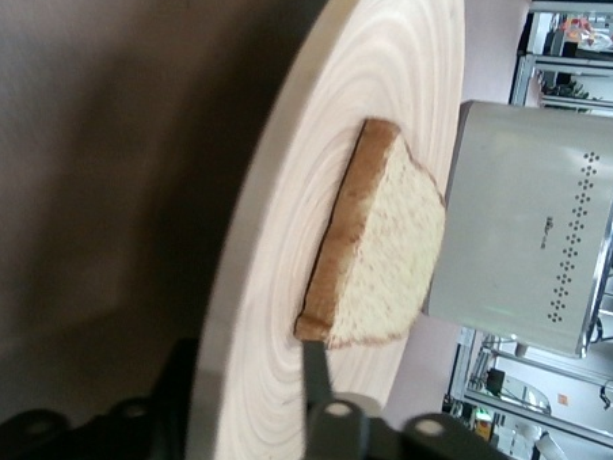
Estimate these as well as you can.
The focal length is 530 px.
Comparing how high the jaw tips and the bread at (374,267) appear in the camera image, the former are lower.
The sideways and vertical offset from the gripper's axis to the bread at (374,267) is 2 in to the right and 1 in up.
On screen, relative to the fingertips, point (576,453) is lower.
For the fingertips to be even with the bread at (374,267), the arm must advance 4 in.
